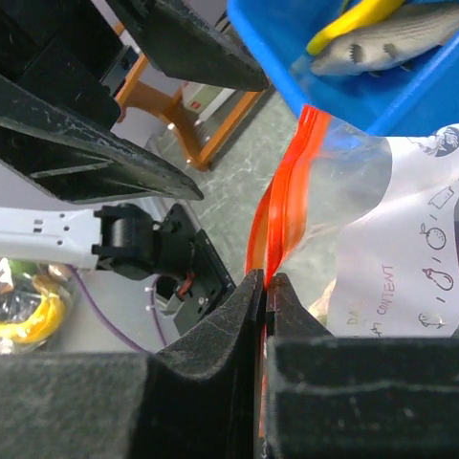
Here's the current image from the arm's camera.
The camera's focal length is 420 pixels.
Input: If the end effector travels 0.6 meters straight along where it's pointed, does it stop short of the grey fish?
Output: no
Input: How far do I need to slide sideways to line up with the grey fish in m? Tell me briefly.
Output: Approximately 0.100 meters to the right.
